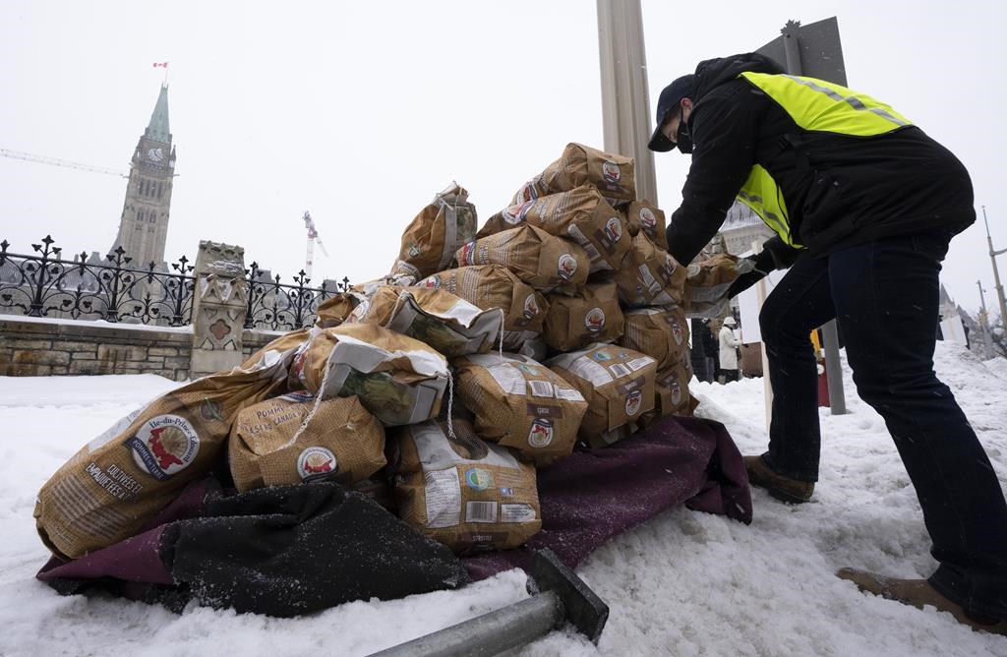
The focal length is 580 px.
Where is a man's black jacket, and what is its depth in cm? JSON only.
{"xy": [809, 171], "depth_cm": 134.9}
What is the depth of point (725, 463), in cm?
160.4
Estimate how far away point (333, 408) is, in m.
1.13
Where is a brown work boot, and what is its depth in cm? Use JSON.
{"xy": [778, 482], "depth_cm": 166.4}
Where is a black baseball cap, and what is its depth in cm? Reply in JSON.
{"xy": [666, 110], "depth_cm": 171.8}
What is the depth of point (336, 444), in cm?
110.4
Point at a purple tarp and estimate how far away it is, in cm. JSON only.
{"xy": [567, 503], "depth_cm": 134.9}
